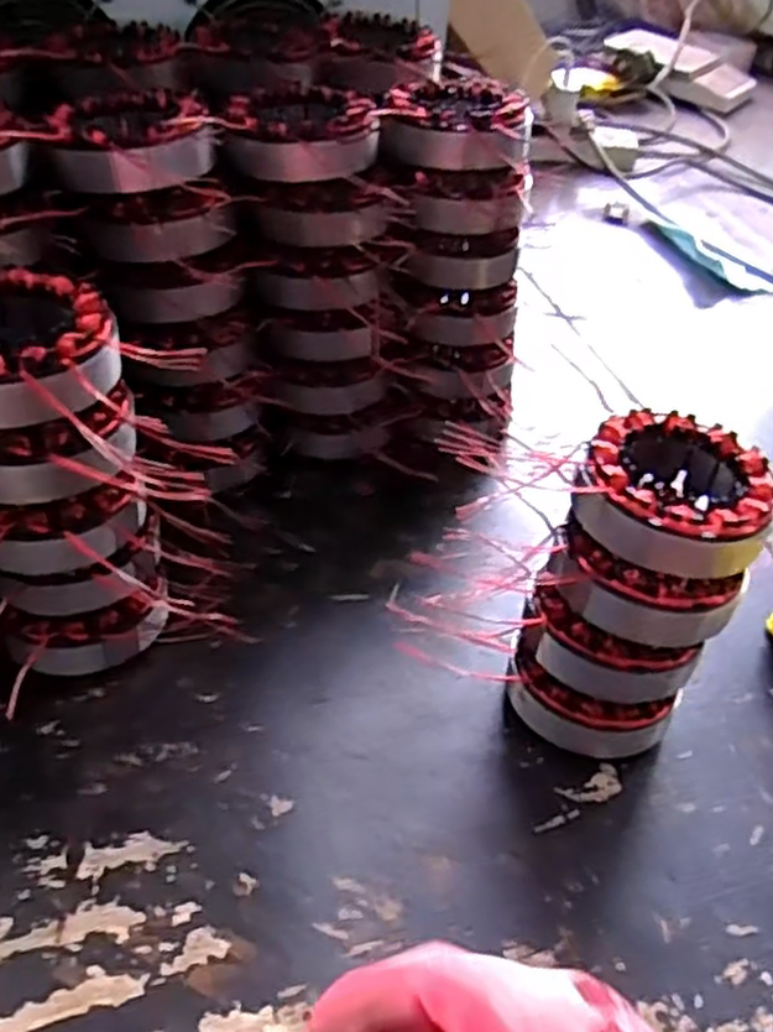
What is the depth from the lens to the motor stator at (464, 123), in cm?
53.4
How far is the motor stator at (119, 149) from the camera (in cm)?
46.8
